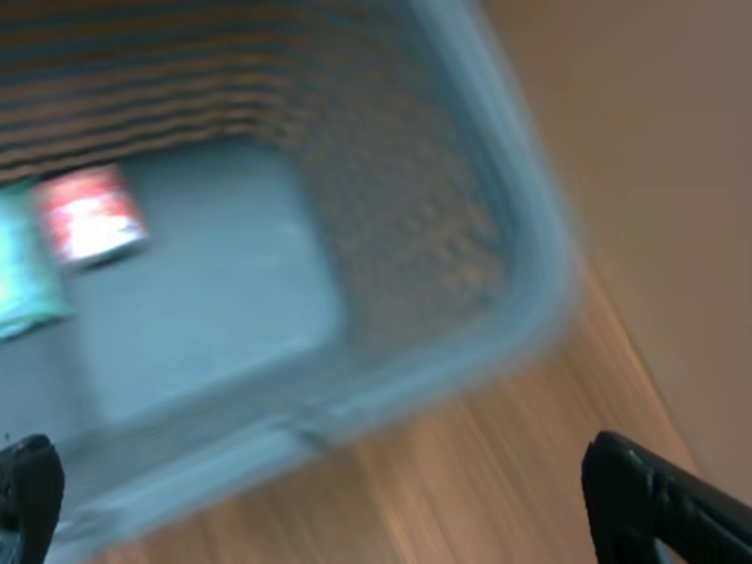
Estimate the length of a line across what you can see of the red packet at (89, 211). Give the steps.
Real span ≈ 7.8 cm
Opposite edges: (75, 172), (106, 259)
Span in pixels = √((106 − 75)² + (259 − 172)²) = 92 px
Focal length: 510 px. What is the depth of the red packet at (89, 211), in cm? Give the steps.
Depth = focal length × real span ÷ span in pixels = 510 × 7.8 ÷ 92 = 43.2 cm
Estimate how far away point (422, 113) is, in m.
0.319
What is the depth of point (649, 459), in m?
0.078
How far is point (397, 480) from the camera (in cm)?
50.3
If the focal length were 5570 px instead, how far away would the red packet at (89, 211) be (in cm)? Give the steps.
Depth = focal length × real span ÷ span in pixels = 5570 × 7.8 ÷ 92 = 472.2 cm
